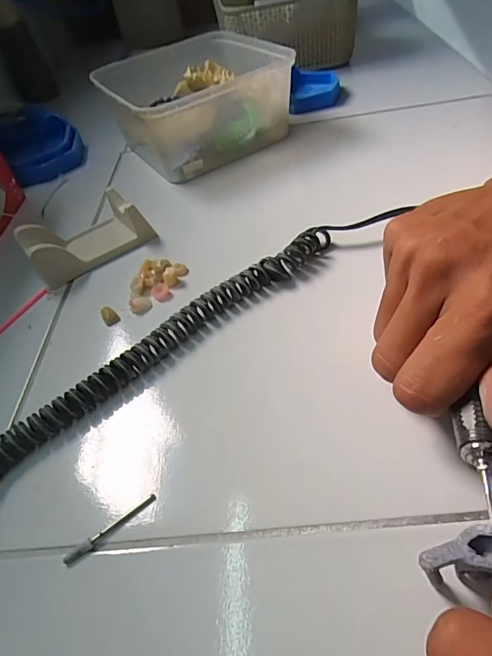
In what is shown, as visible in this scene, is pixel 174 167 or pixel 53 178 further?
pixel 53 178

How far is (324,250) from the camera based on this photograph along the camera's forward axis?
31.1cm

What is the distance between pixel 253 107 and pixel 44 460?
1.110 feet

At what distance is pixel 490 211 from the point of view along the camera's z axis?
7.74 inches

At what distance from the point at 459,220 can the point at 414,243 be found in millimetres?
21

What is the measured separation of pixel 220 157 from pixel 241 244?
3.45 inches

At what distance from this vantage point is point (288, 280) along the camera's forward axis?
0.297 m

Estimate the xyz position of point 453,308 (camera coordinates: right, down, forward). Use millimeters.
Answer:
(85, -8, 182)

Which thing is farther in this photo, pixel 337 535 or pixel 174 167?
pixel 174 167

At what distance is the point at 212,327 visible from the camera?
0.282m

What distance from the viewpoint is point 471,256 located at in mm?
181

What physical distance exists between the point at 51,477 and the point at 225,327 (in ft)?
0.410

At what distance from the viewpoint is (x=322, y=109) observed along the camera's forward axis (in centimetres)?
47.4

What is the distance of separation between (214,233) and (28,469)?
0.281m

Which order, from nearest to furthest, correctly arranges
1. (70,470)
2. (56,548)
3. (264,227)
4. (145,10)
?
(56,548) < (70,470) < (264,227) < (145,10)

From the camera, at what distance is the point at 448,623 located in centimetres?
12.9

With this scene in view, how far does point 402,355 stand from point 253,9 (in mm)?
473

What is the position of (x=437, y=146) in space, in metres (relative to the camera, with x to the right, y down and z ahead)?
(0.176, -0.167, 0.404)

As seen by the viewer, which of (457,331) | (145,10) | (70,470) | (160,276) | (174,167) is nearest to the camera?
(457,331)

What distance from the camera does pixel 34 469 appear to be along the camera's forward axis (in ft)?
0.774

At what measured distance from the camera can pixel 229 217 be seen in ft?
1.426

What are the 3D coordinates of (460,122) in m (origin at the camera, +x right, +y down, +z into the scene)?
(0.201, -0.193, 0.412)

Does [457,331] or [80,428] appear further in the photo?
[80,428]
